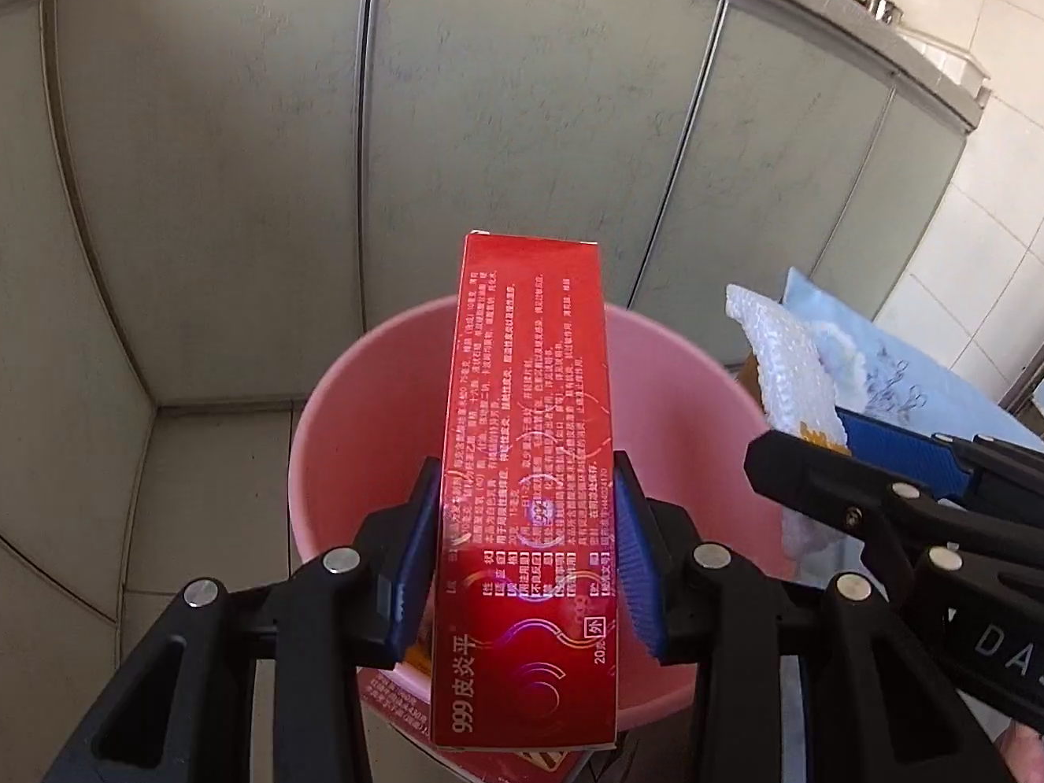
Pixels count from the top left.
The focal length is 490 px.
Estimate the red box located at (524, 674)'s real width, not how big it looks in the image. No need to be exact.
roughly 4 centimetres
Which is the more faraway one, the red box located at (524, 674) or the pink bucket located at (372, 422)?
the pink bucket
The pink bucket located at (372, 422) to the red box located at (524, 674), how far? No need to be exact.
roughly 16 centimetres
